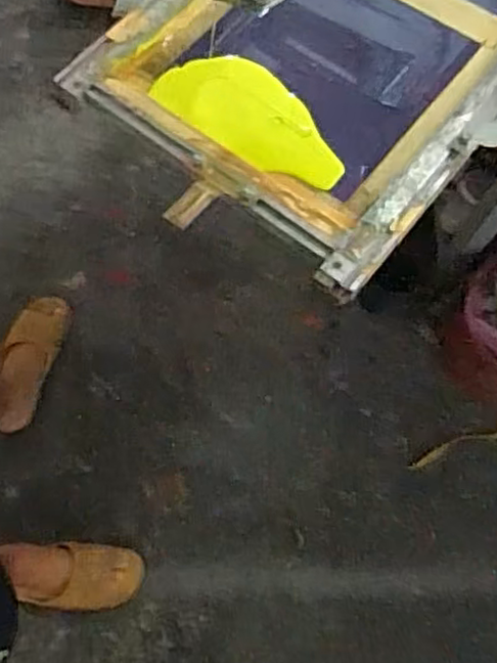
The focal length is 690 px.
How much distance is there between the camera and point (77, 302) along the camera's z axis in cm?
144.3

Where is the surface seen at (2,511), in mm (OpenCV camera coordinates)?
(-438, 317, 1263)

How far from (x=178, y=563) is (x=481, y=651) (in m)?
0.592

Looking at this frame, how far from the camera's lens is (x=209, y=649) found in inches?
48.25

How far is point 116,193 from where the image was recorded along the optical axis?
152.5cm

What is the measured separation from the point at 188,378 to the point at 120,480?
240mm

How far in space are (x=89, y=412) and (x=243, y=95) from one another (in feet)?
2.699

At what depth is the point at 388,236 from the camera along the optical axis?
25.76 inches

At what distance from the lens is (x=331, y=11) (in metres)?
0.789

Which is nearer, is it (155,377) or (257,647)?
(257,647)

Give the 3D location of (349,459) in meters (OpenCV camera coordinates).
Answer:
(0.201, 0.253, 1.386)

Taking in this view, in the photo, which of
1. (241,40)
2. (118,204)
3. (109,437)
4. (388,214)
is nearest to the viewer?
(388,214)

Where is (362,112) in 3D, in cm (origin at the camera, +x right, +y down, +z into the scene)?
(12.5, -24.1, 73.5)

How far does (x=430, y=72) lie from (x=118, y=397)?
2.967ft

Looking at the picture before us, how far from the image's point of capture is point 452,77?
74.3cm

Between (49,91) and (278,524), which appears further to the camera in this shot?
(49,91)

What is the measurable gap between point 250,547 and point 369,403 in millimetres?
369

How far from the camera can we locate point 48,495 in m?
1.301

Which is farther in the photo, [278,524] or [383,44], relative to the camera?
[278,524]

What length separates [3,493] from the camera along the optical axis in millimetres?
1276

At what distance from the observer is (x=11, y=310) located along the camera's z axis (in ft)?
4.630

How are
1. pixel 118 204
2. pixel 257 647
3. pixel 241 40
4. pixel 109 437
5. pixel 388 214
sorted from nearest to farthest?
pixel 388 214 → pixel 241 40 → pixel 257 647 → pixel 109 437 → pixel 118 204

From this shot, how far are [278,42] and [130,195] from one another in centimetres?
80.9
